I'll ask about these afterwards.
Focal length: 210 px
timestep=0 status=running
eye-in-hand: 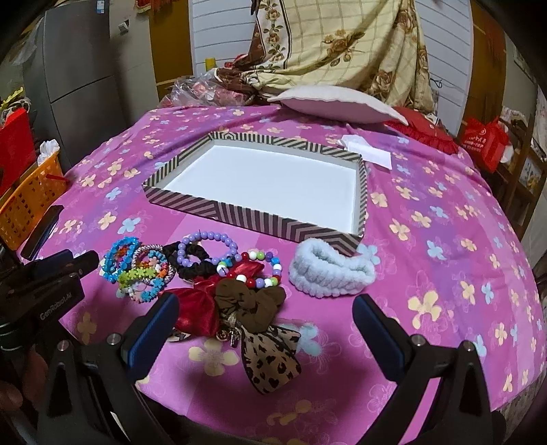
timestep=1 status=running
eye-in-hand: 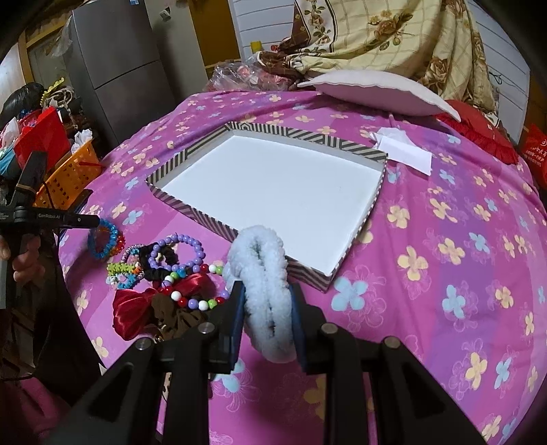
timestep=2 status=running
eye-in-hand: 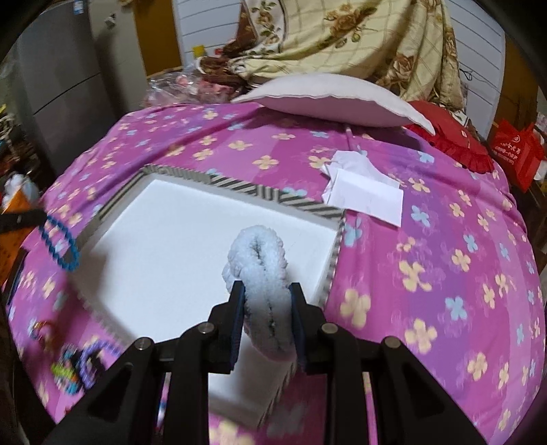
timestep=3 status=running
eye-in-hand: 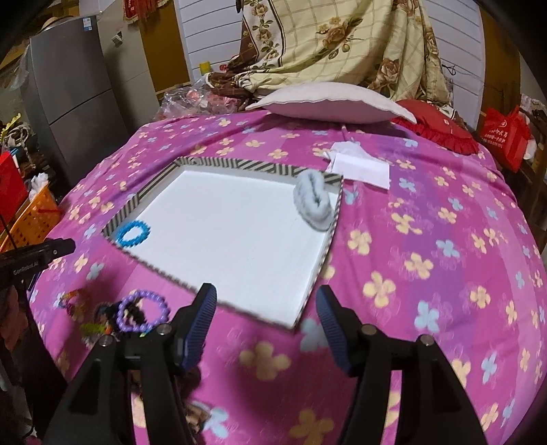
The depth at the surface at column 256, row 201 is 12.6 inches.
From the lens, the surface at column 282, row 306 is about 8.1 inches away.
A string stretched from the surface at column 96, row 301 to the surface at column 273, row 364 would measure 10.5 inches.
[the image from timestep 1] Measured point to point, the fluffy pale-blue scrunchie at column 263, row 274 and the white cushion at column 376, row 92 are 20.6 inches apart.
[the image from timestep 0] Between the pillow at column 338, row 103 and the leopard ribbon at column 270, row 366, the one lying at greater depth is the pillow.
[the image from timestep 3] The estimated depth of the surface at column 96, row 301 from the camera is 8.9 inches.
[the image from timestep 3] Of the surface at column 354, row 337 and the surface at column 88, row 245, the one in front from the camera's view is the surface at column 354, row 337.
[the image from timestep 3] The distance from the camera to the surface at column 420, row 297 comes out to 7.2 inches.
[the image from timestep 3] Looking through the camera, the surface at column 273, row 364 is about 6.6 inches away.
